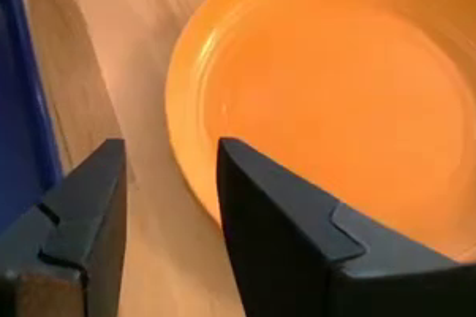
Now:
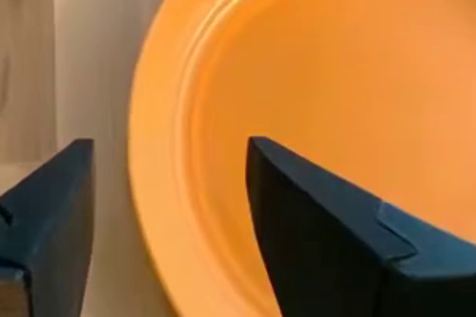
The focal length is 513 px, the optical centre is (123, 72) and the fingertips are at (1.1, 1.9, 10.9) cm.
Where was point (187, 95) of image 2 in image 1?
[204, 119]
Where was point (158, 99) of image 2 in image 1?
[185, 124]
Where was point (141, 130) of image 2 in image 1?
[179, 143]
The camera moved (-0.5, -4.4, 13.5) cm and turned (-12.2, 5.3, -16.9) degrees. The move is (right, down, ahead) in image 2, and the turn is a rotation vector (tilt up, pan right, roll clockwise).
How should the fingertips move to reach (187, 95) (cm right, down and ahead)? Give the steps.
Match in image 1: (204, 119)
Lens distortion: small
Without the rotation = (204, 119) rotated by (12.2, -5.3, 16.9) degrees = (155, 25)
Shift in y = 25 - 95 = -70 px
Pixels from centre = 25 - 72 = -47 px
Depth = (focal length * move down - pixels from centre * move ahead) / shift = (513 * (-4.4) - (-47) * 13.5) / (-70) = (-2257.2 - (-634.5)) / (-70) = -1622.7 / (-70) = 23.2 cm
Right of the camera = (x - centre x) * depth / focal length = (187 - 123) * 23.2 / 513 = 2.9 cm
Down from the camera = (y - centre y) * depth / focal length = (95 - 72) * 23.2 / 513 = 1.0 cm
From the fingertips = (right, down, depth) - fingertips = (2.9, 1.0, 23.2) - (1.1, 1.9, 10.9) = (1.8, -0.9, 12.3) cm
If I closed now, would that point be between the fingertips? no
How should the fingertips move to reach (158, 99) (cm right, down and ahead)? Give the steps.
Match in image 1: (185, 124)
Lens distortion: small
Without the rotation = (185, 124) rotated by (12.2, -5.3, 16.9) degrees = (136, 25)
Shift in y = 25 - 99 = -74 px
Pixels from centre = 25 - 72 = -47 px
Depth = (focal length * move down - pixels from centre * move ahead) / shift = (513 * (-4.4) - (-47) * 13.5) / (-74) = (-2257.2 - (-634.5)) / (-74) = -1622.7 / (-74) = 21.9 cm
Right of the camera = (x - centre x) * depth / focal length = (158 - 123) * 21.9 / 513 = 1.5 cm
Down from the camera = (y - centre y) * depth / focal length = (99 - 72) * 21.9 / 513 = 1.2 cm
From the fingertips = (right, down, depth) - fingertips = (1.5, 1.2, 21.9) - (1.1, 1.9, 10.9) = (0.4, -0.7, 11.0) cm
If I closed now, would that point be between the fingertips? no
